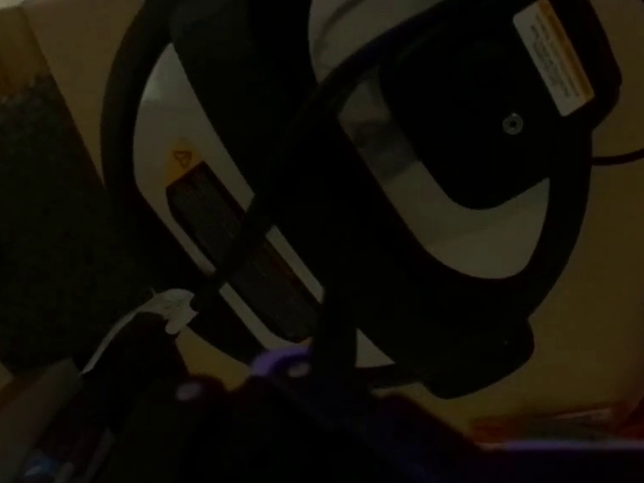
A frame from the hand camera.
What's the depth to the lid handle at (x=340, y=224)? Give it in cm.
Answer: About 27.3 centimetres.
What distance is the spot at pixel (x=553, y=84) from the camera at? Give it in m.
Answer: I'd say 0.270 metres.
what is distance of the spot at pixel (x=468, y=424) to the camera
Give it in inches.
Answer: The camera is 25.7 inches from the spot at pixel (x=468, y=424).
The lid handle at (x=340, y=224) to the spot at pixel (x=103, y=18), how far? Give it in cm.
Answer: It's about 39.5 centimetres.
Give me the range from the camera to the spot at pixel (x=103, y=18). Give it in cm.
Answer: Roughly 56.6 centimetres.
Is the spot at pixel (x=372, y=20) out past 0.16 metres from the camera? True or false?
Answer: true
